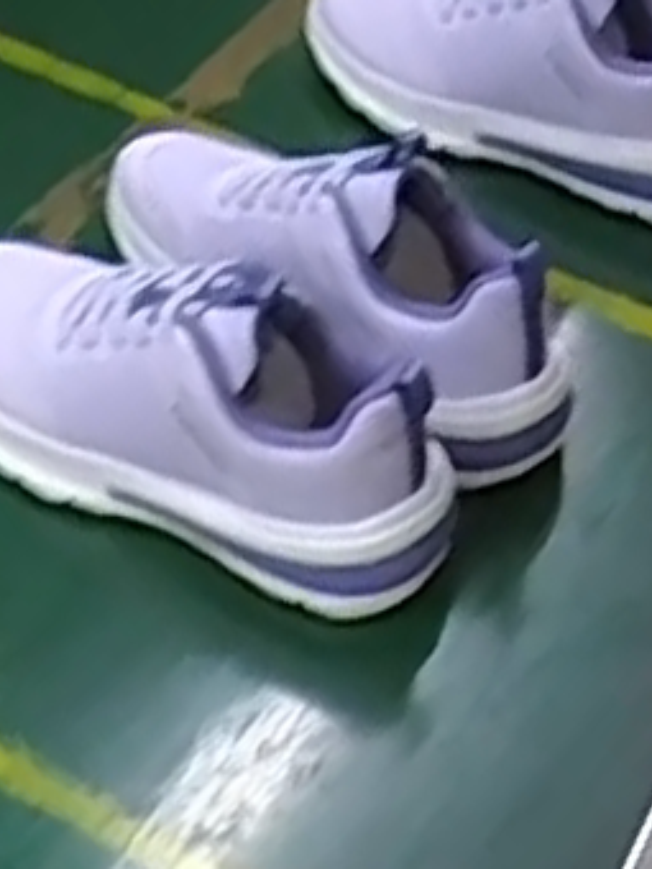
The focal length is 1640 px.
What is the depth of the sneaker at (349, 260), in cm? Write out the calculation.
Edges: (127, 143), (563, 441)
Physical size across the view ≈ 22.6 cm
Size in pixels = √((563 - 127)² + (441 - 143)²) = 528 px
Distance from the camera = focal length × physical size / size in pixels = 1640 × 22.6 / 528 = 70.2 cm
